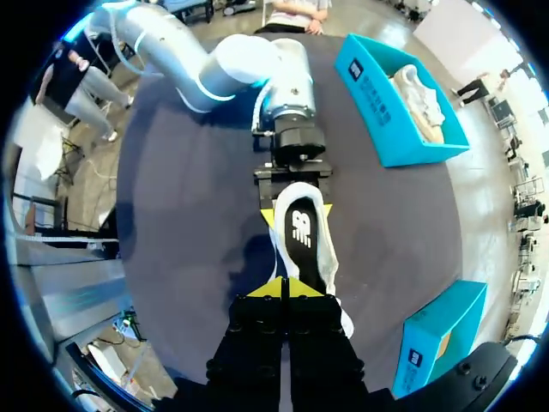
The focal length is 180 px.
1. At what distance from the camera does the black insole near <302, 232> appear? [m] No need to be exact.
0.30 m, roughly.
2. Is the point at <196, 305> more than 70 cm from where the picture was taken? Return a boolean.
False
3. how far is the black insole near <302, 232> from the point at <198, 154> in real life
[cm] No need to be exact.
roughly 26 cm
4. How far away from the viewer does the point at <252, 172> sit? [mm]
It's 338 mm away.
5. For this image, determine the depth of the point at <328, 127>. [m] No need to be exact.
Looks like 0.37 m.
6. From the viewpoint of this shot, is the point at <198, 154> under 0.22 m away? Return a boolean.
False
